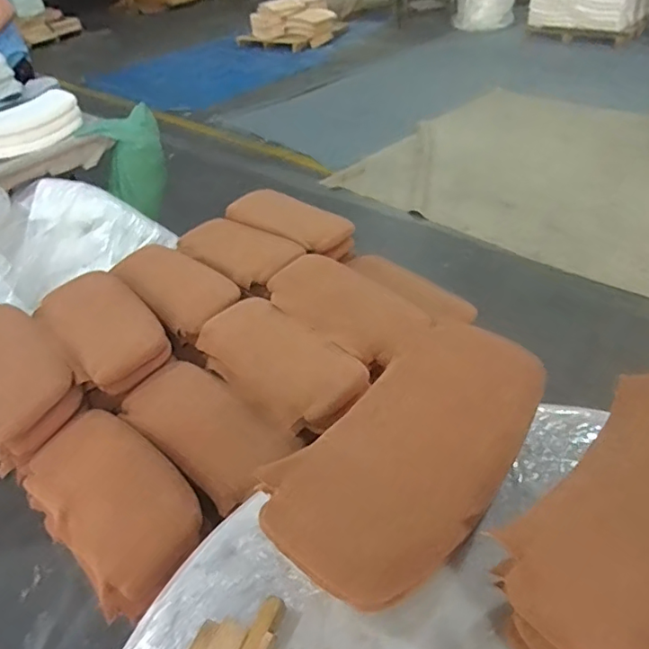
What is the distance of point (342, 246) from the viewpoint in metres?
1.685

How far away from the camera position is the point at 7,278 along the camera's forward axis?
6.332ft

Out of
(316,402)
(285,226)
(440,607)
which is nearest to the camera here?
(440,607)

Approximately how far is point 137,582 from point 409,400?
0.638 metres

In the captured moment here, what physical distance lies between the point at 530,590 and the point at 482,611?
0.758ft

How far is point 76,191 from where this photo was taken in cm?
222.0

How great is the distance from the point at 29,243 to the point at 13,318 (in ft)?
2.437

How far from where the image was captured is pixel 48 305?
1482mm

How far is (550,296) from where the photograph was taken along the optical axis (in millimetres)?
2200

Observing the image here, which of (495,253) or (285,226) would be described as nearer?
(285,226)

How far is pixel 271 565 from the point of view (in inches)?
30.11

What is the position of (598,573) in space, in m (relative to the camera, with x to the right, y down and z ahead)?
(0.252, 0.229, 0.497)

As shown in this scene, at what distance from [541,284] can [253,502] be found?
5.713ft

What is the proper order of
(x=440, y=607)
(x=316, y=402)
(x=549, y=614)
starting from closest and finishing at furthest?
(x=549, y=614), (x=440, y=607), (x=316, y=402)

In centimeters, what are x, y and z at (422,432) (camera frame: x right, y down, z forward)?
(13.0, 14.3, 71.0)

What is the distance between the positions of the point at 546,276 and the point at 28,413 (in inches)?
75.01

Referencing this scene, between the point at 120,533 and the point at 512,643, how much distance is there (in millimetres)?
745

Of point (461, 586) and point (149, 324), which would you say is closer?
point (461, 586)

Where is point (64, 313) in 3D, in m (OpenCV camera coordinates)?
(-0.696, -0.030, 1.442)

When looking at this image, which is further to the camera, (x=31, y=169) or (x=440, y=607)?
(x=31, y=169)

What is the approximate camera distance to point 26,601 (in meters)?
1.630

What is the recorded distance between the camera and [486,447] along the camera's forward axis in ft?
2.273

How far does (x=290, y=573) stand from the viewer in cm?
75.5
